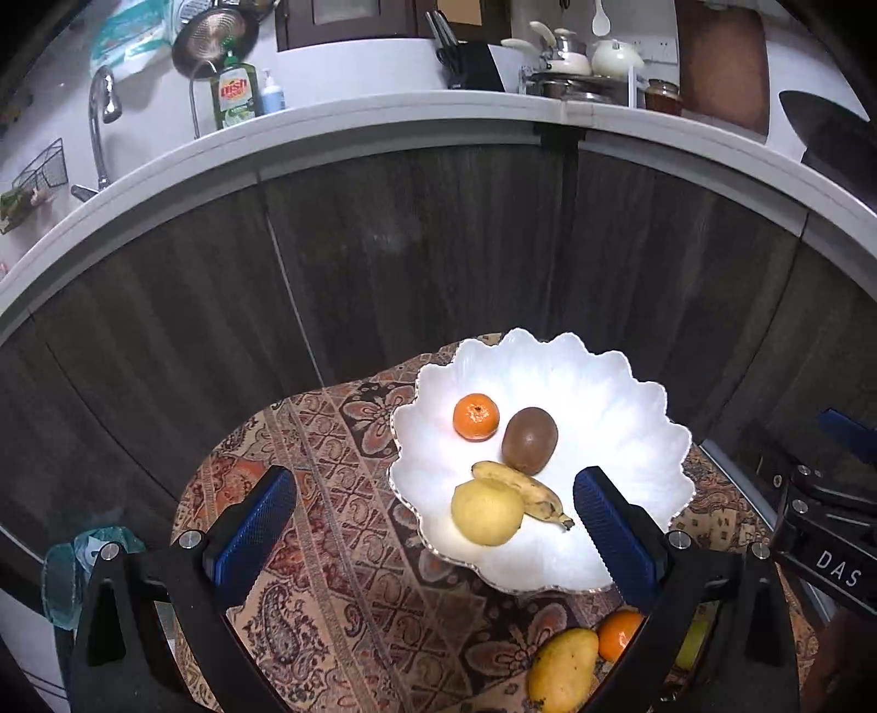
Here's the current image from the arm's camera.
required jaw opening for the bright orange mandarin at pixel 476,414:
46 mm.
spatial distance the white bowl at pixel 613,424 to the bright orange mandarin at pixel 476,414:
151 mm.
the bright orange mandarin at pixel 476,414 depth (from camera):
326 mm.
